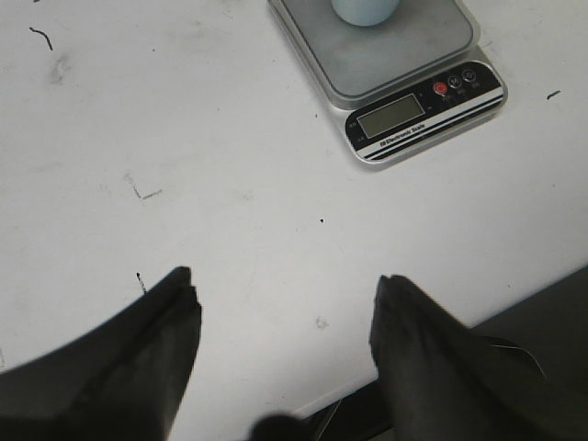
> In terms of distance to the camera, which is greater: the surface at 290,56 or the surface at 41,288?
the surface at 290,56
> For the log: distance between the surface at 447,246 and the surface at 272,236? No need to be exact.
141 mm
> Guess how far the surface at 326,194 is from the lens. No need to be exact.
377 mm
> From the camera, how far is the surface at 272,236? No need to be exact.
366 mm
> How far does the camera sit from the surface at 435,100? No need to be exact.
380 mm
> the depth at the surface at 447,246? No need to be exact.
363 mm
